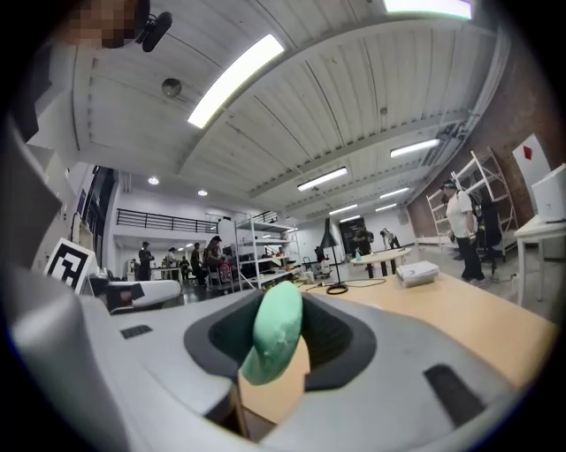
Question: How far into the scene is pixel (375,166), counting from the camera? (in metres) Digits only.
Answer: 3.2

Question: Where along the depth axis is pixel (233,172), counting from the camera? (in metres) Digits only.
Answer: 2.8

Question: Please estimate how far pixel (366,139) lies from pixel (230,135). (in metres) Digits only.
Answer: 2.5

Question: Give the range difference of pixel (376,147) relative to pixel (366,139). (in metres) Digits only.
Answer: 0.3

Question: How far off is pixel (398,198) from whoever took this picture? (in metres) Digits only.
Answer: 4.2

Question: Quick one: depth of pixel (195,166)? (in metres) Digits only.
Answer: 2.3

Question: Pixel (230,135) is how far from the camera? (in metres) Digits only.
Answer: 1.8

